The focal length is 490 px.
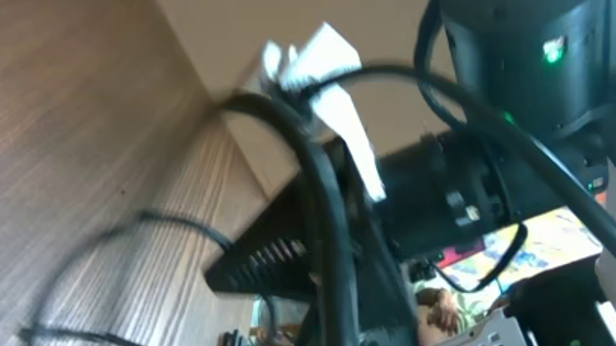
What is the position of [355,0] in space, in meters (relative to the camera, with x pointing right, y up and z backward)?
(0.077, 0.273, -0.784)

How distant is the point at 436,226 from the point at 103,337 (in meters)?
0.349

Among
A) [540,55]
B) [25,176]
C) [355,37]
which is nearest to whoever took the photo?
[540,55]

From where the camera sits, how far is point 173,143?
0.700 metres

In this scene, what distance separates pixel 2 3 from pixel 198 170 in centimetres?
33.0

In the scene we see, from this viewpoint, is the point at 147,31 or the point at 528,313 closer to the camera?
the point at 528,313

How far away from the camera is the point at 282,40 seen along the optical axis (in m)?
0.823

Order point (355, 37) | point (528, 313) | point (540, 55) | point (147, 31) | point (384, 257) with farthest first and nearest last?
point (355, 37)
point (147, 31)
point (528, 313)
point (384, 257)
point (540, 55)

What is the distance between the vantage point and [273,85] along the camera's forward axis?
0.669 ft

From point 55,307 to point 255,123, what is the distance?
0.561 metres

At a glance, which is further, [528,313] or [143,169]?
[143,169]

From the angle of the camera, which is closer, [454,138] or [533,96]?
[533,96]

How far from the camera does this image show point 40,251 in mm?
414

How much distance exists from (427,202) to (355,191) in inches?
1.33

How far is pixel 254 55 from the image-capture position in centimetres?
84.2

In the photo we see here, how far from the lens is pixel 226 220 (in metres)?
0.774

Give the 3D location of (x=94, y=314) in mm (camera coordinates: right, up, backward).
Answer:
(-187, -126, -446)

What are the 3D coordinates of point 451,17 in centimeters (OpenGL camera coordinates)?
(5.2, 5.6, -17.5)

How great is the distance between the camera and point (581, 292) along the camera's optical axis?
1.263ft

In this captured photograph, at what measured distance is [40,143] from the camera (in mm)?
457

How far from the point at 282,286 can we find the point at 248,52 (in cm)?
64.8

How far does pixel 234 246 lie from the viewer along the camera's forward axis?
0.255 metres
